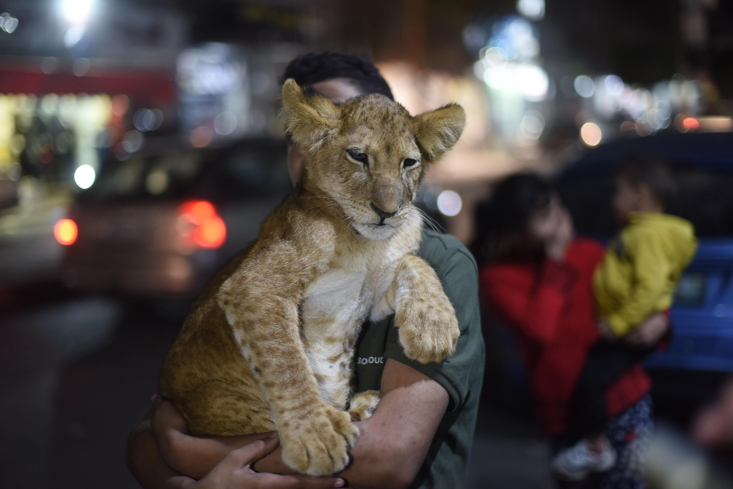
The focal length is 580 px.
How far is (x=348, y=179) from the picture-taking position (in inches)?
66.5

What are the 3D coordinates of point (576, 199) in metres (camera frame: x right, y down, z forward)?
(1.72, -0.37, 4.80)

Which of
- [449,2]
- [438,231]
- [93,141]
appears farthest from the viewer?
[449,2]

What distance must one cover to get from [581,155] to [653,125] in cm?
1659

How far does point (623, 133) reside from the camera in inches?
604

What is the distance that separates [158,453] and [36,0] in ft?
39.6

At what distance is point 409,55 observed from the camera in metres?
21.5

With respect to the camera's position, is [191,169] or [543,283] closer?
[543,283]

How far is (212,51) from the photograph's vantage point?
816 inches

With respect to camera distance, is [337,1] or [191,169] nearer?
[191,169]

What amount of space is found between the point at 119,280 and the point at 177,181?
1.37 metres

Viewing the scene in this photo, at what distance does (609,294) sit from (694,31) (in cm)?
990

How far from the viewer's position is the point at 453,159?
1027 inches

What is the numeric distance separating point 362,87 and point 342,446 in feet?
3.84

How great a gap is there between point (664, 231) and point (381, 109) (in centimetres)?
232

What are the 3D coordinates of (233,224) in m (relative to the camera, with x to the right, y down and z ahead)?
(-1.48, -0.22, 6.49)

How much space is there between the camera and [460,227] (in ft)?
36.0

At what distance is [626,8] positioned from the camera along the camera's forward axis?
28016mm

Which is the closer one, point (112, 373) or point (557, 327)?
point (557, 327)

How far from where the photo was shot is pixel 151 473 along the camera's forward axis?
172cm

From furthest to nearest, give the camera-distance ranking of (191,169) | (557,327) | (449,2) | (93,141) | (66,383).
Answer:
(449,2), (93,141), (191,169), (66,383), (557,327)

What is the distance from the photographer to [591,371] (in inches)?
125

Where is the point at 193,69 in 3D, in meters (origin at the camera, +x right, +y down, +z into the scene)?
(-6.17, -6.26, 20.92)
